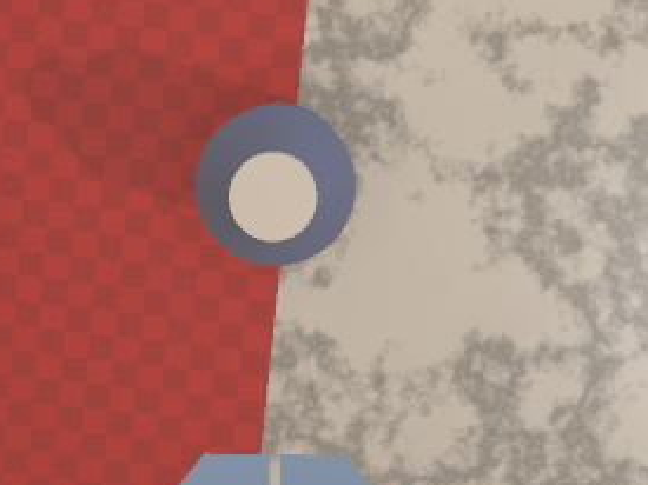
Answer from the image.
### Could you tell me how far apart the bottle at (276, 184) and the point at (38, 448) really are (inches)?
9.3 inches

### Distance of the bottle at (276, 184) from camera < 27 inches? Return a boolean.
true

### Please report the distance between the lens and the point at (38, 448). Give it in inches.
21.3 inches

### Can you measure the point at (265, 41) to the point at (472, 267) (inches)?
5.7 inches

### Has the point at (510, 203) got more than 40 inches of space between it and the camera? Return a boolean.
false

